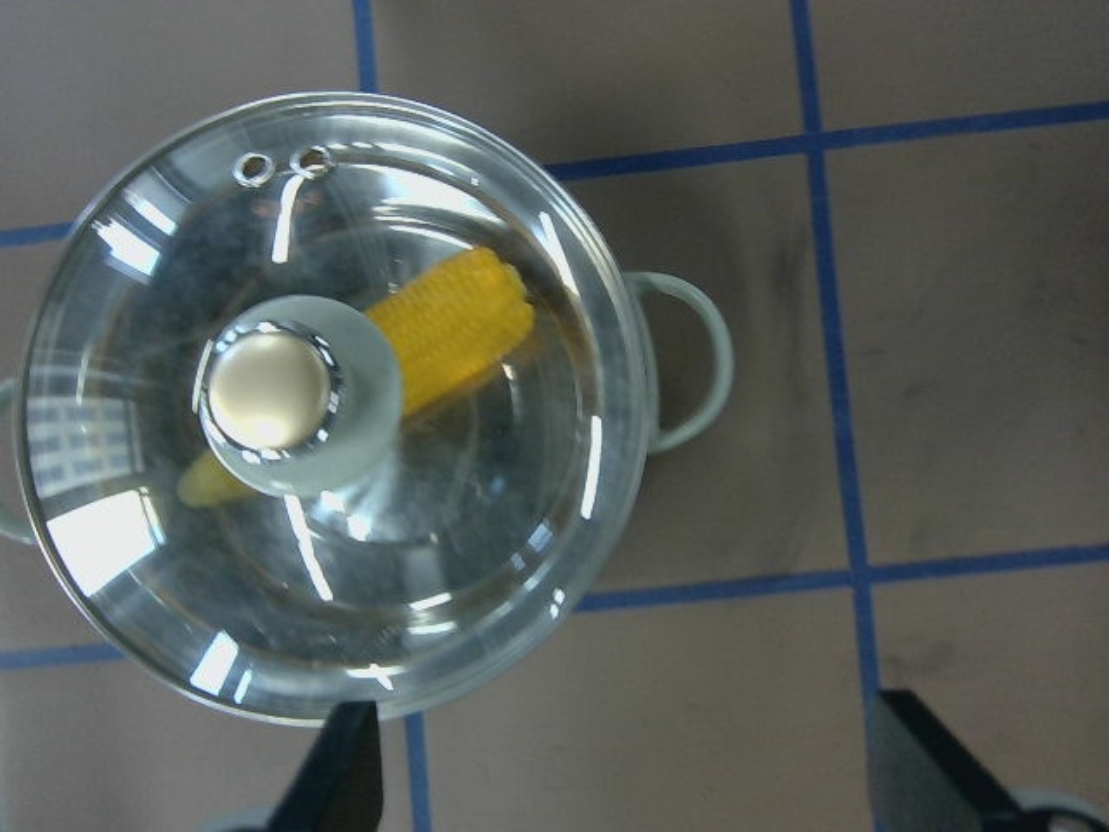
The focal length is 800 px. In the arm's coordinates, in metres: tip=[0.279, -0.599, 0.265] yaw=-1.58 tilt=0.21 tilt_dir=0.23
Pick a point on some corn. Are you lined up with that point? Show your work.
Corn: at (460, 316)
Where the gripper would land: (610, 582)
Error right in the picture: about -0.057 m
Error up in the picture: about 0.116 m
Picture right, in the arm's axes = (cos(yaw), sin(yaw)) = (cos(-1.58), sin(-1.58)) = (-0.009, -1.000)
Picture up, in the arm's axes = (-sin(yaw), cos(yaw)) = (1.000, -0.009)
Move = error right * picture right + error up * picture up = -0.057 * (-0.009, -1.000) + 0.116 * (1.000, -0.009) = (0.117, 0.056) m
Goal = tip + move = (0.279, -0.599) + (0.117, 0.056) = (0.396, -0.543) m
Distance to move = sqrt(0.117^2 + 0.056^2) = 0.130 m
Lined up (within 0.02 m)? 0.130 >= 0.02, so no
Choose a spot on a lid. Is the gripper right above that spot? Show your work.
Lid: at (337, 255)
Where the gripper would land: (610, 582)
Error right in the picture: about -0.115 m
Error up in the picture: about 0.150 m
Picture right, in the arm's axes = (cos(yaw), sin(yaw)) = (cos(-1.58), sin(-1.58)) = (-0.009, -1.000)
Picture up, in the arm's axes = (-sin(yaw), cos(yaw)) = (1.000, -0.009)
Move = error right * picture right + error up * picture up = -0.115 * (-0.009, -1.000) + 0.150 * (1.000, -0.009) = (0.151, 0.114) m
Goal = tip + move = (0.279, -0.599) + (0.151, 0.114) = (0.430, -0.485) m
Distance to move = sqrt(0.151^2 + 0.114^2) = 0.189 m
Lined up (within 0.02 m)? 0.189 >= 0.02, so no
